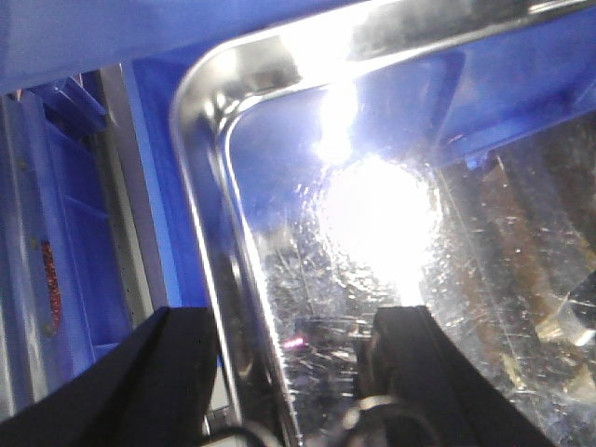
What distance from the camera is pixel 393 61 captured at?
0.542ft

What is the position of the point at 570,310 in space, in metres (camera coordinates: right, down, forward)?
(0.110, 0.042, 0.180)

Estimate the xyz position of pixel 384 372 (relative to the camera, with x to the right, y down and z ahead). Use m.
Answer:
(0.020, 0.036, 0.097)

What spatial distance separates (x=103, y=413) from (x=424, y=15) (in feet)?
0.492

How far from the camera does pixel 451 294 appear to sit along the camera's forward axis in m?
0.177

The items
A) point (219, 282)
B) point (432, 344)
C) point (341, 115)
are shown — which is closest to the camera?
point (432, 344)

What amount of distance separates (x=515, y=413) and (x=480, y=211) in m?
0.123

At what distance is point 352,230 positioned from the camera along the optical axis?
17.9cm

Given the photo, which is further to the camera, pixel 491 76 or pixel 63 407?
pixel 491 76

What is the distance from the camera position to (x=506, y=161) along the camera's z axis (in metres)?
0.196

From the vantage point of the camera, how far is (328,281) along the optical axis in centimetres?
17.3

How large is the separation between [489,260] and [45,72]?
0.570ft

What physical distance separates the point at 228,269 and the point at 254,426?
47 millimetres

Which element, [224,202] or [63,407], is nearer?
[63,407]

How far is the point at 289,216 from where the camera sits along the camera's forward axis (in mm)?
175

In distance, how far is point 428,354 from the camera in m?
0.092

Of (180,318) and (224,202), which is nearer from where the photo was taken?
(180,318)

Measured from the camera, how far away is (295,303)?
0.169 meters

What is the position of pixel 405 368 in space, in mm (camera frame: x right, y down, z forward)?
(23, 32, 89)

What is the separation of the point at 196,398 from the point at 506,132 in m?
0.171

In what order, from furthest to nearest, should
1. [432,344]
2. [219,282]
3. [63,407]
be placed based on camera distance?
[219,282]
[432,344]
[63,407]

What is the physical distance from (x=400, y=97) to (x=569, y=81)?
84 mm

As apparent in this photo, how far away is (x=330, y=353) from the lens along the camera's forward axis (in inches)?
6.51
